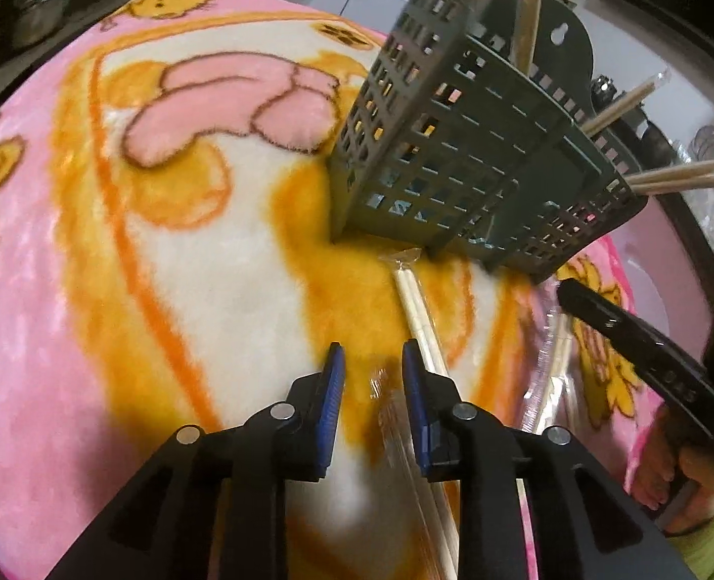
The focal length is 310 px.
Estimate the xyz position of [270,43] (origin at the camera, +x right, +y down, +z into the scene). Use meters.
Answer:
(-0.088, -0.239, 0.226)

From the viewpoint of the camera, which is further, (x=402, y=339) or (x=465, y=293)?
(x=465, y=293)

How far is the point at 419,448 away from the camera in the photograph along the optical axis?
71mm

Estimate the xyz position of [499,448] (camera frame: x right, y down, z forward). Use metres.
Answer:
(0.033, 0.037, 0.060)

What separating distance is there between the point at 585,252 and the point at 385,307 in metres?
0.323

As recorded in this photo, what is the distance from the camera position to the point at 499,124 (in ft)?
0.318

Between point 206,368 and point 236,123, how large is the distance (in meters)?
0.140

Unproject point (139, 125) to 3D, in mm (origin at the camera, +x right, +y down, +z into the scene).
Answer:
(-124, -91, 125)

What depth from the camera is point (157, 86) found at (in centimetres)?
14.3

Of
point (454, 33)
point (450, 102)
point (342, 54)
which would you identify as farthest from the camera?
point (342, 54)

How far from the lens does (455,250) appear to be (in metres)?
0.176

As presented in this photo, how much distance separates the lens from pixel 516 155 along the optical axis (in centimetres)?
11.1

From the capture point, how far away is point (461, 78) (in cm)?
8.0

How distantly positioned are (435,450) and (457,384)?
0.078 m

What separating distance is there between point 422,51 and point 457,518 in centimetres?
18.9

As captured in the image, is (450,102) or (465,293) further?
(465,293)

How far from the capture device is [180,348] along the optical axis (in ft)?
0.316

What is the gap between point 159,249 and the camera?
0.351ft

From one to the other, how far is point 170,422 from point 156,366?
20mm

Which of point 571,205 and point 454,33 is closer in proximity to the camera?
point 454,33

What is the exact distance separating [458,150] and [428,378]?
0.087m

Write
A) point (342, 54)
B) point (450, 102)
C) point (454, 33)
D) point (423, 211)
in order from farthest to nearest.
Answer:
point (342, 54) > point (423, 211) > point (450, 102) > point (454, 33)

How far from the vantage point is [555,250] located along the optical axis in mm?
183
